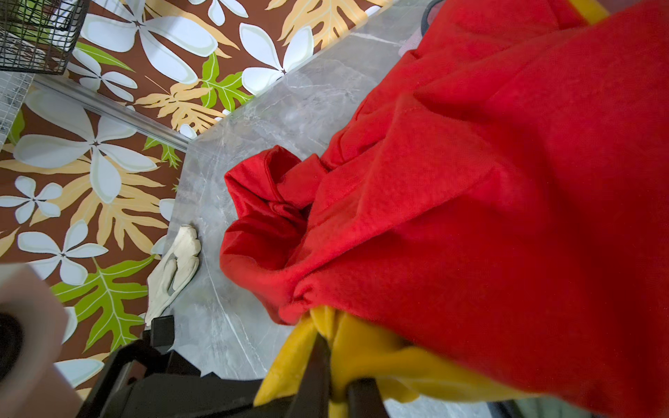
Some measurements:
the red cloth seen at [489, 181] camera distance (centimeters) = 9.0
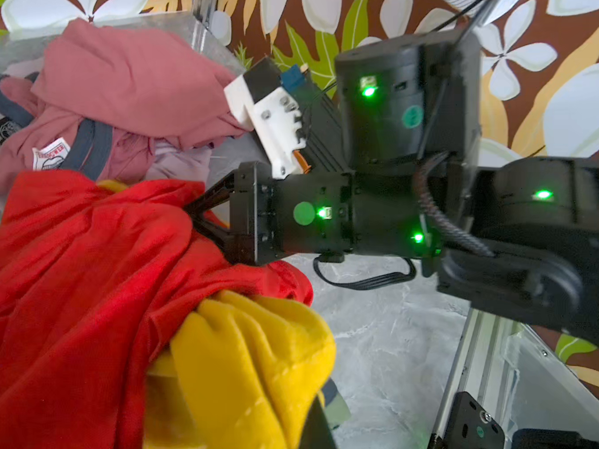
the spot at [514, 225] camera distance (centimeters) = 14.3
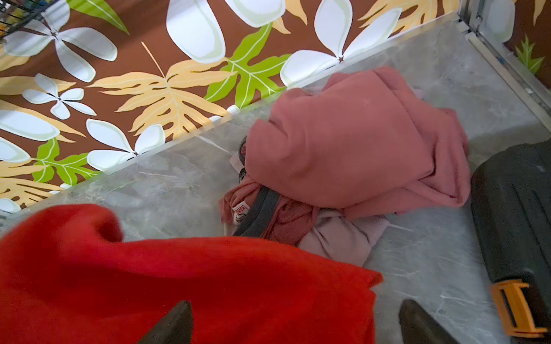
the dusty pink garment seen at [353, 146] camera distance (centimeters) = 27.1
